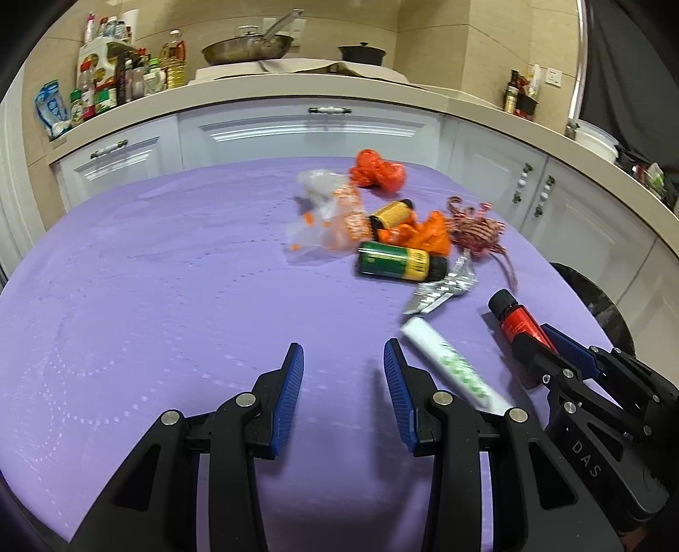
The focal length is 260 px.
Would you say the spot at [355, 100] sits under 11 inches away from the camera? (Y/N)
N.
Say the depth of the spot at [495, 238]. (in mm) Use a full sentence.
Along the camera's viewing axis, the spot at [495, 238] is 205 millimeters out.
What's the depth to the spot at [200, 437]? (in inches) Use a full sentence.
From the viewpoint of this photo, the spot at [200, 437] is 2.4 inches away.
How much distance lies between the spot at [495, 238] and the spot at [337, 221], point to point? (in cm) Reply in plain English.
Straight-line distance, the spot at [495, 238] to the spot at [337, 221]: 14.2 centimeters.
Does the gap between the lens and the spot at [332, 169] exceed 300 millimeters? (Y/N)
Y.
